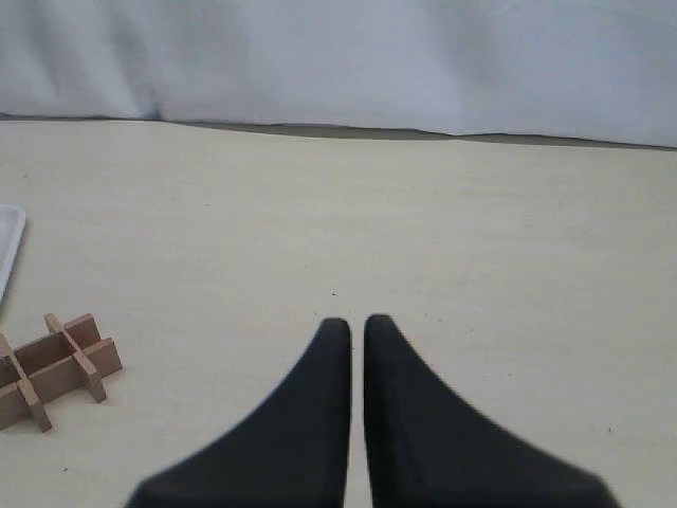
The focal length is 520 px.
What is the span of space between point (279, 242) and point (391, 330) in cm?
38.1

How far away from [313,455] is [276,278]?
37.9 centimetres

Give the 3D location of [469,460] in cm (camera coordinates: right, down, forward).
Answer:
(1.5, 2.6, 6.1)

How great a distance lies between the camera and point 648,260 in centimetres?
45.9

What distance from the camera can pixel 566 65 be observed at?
0.618 meters

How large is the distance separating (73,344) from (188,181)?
27.5 cm

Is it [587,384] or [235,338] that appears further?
[235,338]

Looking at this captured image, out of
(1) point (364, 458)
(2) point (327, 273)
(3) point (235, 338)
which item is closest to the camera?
(1) point (364, 458)

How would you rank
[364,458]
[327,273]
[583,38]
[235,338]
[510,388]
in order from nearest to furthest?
[364,458] < [510,388] < [235,338] < [327,273] < [583,38]

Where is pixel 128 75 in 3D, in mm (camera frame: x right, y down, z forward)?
(-278, -210, 699)

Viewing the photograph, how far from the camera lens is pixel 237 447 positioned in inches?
2.58

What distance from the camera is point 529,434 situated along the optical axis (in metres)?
0.315

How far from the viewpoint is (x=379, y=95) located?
667 millimetres

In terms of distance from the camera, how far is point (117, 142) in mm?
677

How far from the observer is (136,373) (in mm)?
354

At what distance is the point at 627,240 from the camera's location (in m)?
0.486

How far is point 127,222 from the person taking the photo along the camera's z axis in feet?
1.687

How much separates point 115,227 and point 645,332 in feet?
1.519

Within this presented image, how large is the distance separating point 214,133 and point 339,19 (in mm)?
221

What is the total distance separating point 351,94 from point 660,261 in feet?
1.293

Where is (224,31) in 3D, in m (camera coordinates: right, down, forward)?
(-0.139, -0.250, 0.647)

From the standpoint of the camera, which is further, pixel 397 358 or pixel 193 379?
pixel 193 379
